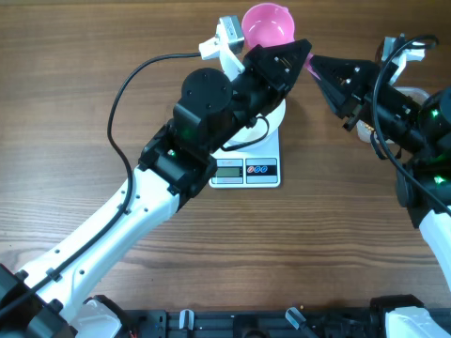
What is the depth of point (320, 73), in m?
0.575
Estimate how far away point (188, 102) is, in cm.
45.9
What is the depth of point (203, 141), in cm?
49.8
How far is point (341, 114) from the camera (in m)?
0.586
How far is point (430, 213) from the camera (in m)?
0.504
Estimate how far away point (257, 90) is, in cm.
54.3
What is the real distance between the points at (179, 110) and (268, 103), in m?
0.149
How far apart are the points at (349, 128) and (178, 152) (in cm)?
25.0
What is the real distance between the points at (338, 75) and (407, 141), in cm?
13.1
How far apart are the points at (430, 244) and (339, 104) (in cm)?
21.2
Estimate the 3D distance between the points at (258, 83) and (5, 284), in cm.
36.0
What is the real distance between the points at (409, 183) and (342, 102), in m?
0.132
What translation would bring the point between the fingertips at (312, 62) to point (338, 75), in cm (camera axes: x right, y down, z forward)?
3.8, 1.7, 0.8
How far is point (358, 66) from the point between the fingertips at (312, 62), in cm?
6.3
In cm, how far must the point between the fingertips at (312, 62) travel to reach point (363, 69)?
7.0
